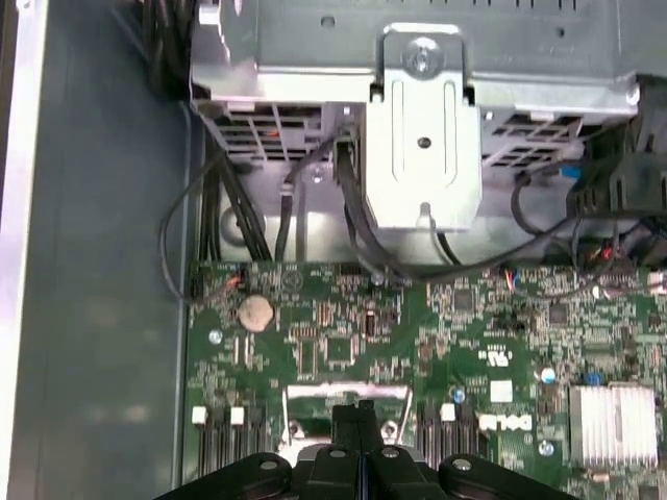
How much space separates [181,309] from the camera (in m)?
0.235

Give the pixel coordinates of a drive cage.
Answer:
(422, 136)

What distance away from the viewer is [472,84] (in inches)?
6.92

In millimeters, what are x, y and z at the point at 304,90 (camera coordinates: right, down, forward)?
(-11, -69, 173)

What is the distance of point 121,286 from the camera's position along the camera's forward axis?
16.6cm

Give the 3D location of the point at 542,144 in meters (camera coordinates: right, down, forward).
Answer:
(0.113, -0.059, 0.219)

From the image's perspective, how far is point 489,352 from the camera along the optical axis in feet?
0.804

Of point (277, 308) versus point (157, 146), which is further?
point (277, 308)

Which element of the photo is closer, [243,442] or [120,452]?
[120,452]

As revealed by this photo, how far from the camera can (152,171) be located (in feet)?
0.640

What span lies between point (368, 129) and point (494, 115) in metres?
0.059

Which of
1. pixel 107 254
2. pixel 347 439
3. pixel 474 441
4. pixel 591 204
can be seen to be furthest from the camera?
pixel 474 441

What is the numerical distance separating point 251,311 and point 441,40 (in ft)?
0.548

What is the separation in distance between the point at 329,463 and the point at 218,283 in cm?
16.3

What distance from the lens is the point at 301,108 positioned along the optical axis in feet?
0.594

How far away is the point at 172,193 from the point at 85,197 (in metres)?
0.081

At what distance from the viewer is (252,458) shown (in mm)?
105

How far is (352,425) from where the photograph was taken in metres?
0.133
